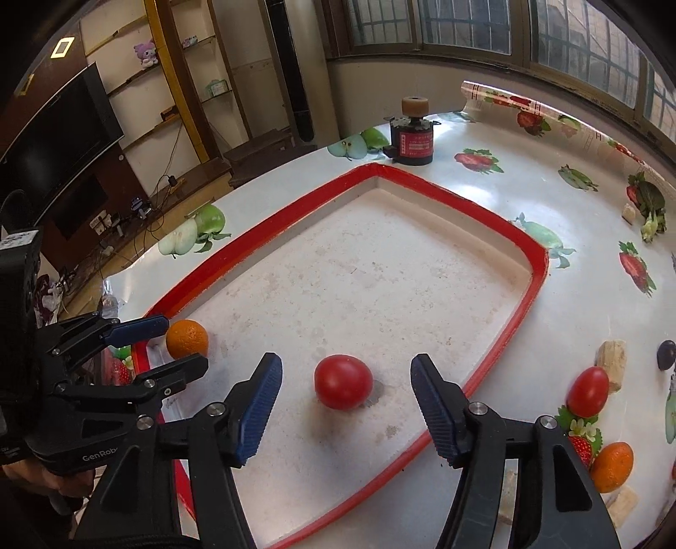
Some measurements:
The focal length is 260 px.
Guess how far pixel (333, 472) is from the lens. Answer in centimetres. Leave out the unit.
12.3
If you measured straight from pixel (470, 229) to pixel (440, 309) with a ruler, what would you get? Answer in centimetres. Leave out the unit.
9.1
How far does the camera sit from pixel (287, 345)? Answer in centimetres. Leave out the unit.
17.6
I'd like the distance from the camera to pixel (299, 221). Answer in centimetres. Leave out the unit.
24.1
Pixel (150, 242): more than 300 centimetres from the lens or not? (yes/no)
no
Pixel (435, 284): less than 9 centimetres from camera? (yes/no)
no
